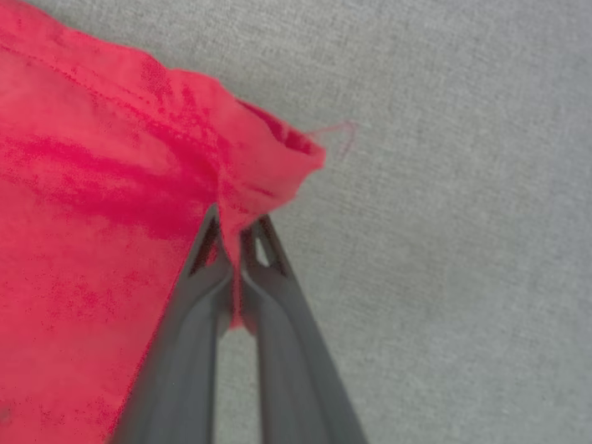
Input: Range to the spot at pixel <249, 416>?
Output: 0.175 meters
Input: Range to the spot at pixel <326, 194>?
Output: 0.174 meters
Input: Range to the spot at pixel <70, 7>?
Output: 0.139 meters
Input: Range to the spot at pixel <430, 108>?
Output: 0.187 meters
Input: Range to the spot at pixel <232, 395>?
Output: 0.172 meters
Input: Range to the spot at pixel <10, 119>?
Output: 0.130 meters
